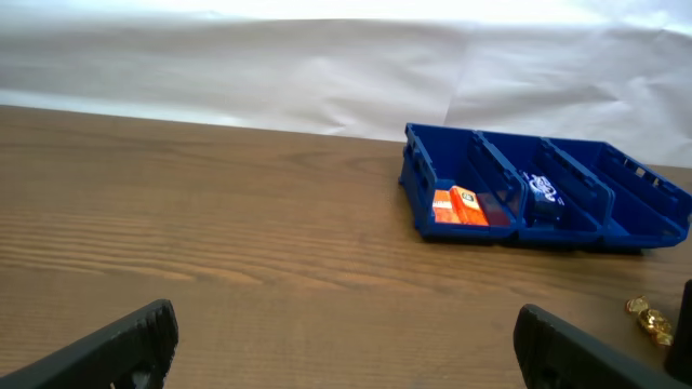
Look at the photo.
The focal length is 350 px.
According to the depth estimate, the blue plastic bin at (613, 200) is 37 centimetres from the camera.
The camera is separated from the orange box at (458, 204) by 41 centimetres.
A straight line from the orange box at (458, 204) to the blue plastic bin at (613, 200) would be 16 centimetres long.
